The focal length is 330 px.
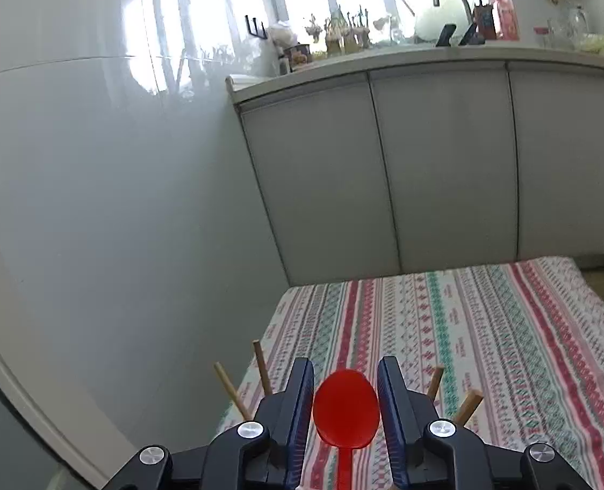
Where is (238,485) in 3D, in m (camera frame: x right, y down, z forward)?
(-0.016, 0.052, 0.058)

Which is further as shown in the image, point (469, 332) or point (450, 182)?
point (450, 182)

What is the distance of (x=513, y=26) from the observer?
1.03 m

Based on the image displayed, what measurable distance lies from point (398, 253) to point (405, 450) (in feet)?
3.36

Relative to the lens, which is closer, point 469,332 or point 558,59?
point 469,332

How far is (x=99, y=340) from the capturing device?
0.44 metres

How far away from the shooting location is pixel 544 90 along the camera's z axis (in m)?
0.70

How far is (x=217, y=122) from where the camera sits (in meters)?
0.86

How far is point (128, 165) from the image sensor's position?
546 mm

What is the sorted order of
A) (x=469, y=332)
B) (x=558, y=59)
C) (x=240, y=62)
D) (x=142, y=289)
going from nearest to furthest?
1. (x=469, y=332)
2. (x=142, y=289)
3. (x=558, y=59)
4. (x=240, y=62)

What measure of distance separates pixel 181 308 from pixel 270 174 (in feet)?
1.81

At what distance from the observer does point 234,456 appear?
0.07 meters

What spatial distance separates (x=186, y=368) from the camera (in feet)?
2.03

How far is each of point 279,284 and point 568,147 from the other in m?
1.06

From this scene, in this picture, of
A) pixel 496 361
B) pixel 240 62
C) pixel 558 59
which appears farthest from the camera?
pixel 240 62

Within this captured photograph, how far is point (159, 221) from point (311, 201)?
54.1 cm

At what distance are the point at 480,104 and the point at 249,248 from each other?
2.597 feet

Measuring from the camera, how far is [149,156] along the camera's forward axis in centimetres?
60.3

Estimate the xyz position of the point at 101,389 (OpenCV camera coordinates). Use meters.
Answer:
(-0.323, 0.209, 0.412)

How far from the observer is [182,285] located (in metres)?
0.66

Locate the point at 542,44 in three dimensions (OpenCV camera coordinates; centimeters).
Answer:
(101.4, -95.8, 99.0)

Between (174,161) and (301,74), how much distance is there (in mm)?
446

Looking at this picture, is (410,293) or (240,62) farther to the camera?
(240,62)
